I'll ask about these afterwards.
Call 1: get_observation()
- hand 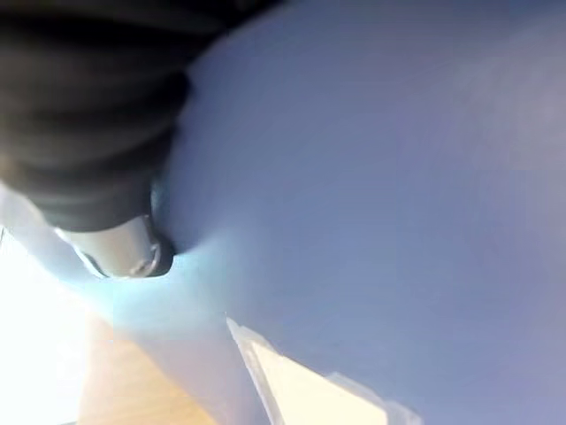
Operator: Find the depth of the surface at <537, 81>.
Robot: 7.4 cm
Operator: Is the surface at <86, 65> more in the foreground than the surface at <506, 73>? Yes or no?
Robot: No
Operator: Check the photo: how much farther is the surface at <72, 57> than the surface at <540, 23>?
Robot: 2.8 cm
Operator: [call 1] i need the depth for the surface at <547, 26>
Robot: 6.8 cm
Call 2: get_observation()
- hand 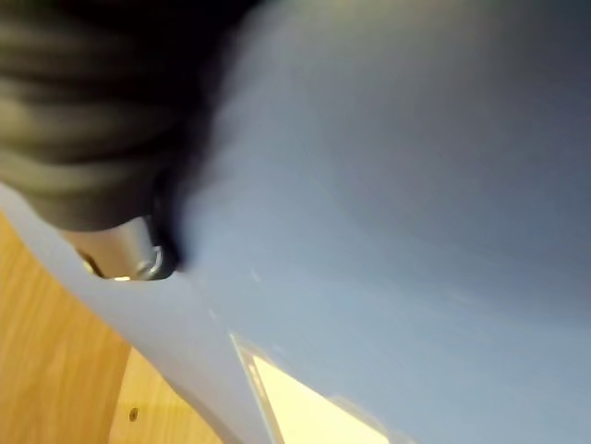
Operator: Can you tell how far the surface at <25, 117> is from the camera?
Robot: 7.7 cm
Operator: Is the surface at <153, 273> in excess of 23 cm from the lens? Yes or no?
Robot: No
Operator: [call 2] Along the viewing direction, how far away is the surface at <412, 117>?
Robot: 6.9 cm
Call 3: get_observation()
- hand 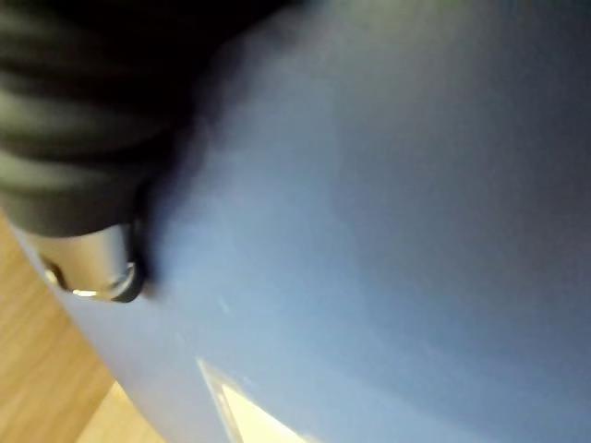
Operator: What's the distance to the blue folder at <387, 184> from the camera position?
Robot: 4.2 cm
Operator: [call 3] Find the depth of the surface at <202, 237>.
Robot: 7.3 cm
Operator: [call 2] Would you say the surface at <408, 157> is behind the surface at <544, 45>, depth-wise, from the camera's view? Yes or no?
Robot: Yes
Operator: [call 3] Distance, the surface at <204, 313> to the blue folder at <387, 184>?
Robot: 7.2 cm
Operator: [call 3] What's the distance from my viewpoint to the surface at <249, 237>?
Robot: 6.2 cm
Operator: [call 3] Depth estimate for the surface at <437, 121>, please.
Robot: 3.6 cm
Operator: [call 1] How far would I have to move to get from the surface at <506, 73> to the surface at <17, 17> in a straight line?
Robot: 15.3 cm
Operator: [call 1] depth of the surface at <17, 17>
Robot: 8.4 cm
